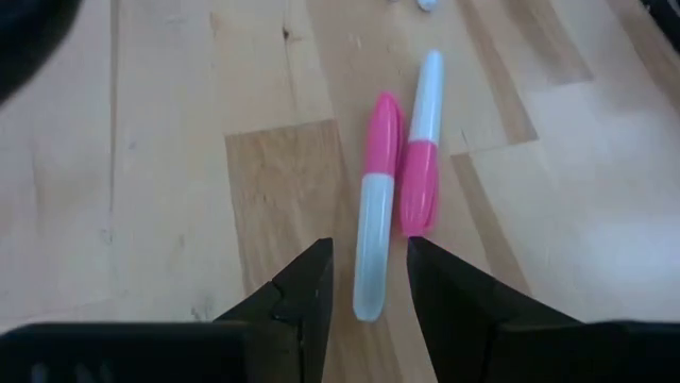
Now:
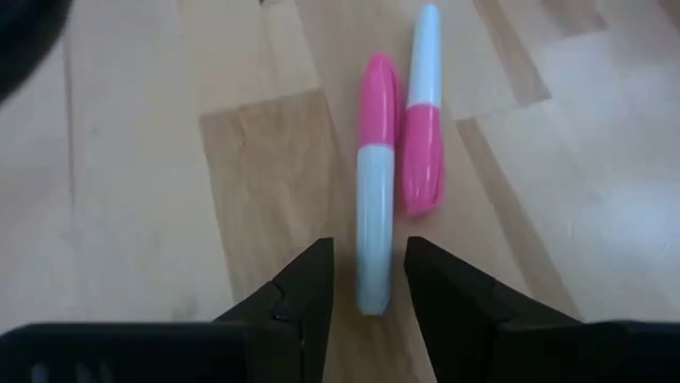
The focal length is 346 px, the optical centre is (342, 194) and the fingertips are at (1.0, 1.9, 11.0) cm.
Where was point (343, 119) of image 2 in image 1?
[351, 148]
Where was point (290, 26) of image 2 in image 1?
[310, 62]
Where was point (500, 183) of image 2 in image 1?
[487, 213]
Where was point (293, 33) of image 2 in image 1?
[313, 69]
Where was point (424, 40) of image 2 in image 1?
[428, 84]
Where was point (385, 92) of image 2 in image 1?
[390, 127]
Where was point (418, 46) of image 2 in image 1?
[421, 88]
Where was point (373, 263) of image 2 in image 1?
[370, 275]
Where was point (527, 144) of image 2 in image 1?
[514, 179]
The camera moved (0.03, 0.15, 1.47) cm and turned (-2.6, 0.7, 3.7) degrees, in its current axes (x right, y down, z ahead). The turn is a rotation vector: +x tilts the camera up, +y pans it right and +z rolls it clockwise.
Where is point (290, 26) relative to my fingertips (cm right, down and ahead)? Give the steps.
Match in image 1: (310, 62)
Lens distortion: small, but the point shifts too little to triangulate reliably
Depth by eye ≈ 13.2 cm
Right of the camera = (x − centre x) × depth / focal length = (290 − 342) × 13.2 / 346 = -2.0 cm
Down from the camera = (y − centre y) × depth / focal length = (26 − 194) × 13.2 / 346 = -6.4 cm
From the fingertips = (right, down, depth) − fingertips = (-2.0, -6.4, 13.2) − (1.0, 1.9, 11.0) = (-3.0, -8.3, 2.2) cm
Between the fingers? no
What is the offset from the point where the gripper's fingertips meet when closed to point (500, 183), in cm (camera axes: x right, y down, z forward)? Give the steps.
Match in image 1: (487, 213)
Lens distortion: small
With the camera's turn undone = (487, 213) rotated by (2.6, -0.7, -3.7) degrees = (482, 188)
Parallax in x = 482 − 500 = -18 px
Pixels from centre = 482 − 342 = 140 px
Depth = (focal length × move right − pixels from centre × move ahead) / parallax = (346 × 0.03 − 140 × 1.47) / (-18) = (10.38 − 205.8) / (-18) = -195.42 / (-18) = 10.9 cm
Right of the camera = (x − centre x) × depth / focal length = (500 − 342) × 10.9 / 346 = 5.0 cm
Down from the camera = (y − centre y) × depth / focal length = (183 − 194) × 10.9 / 346 = -0.3 cm
From the fingertips = (right, down, depth) − fingertips = (5.0, -0.3, 10.9) − (1.0, 1.9, 11.0) = (4.0, -2.2, -0.1) cm
Between the fingers? no
